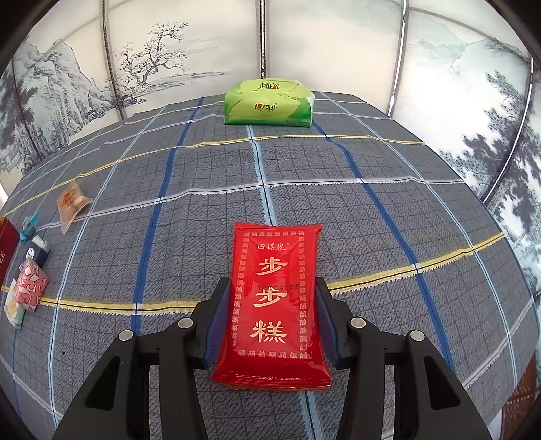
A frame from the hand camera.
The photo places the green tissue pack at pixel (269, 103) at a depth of 0.262 metres.
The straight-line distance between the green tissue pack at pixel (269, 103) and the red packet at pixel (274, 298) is 0.268 metres.
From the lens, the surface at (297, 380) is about 0.084 metres away.
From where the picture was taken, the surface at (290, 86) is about 0.273 metres away.
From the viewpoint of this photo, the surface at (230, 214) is 0.170 metres away.
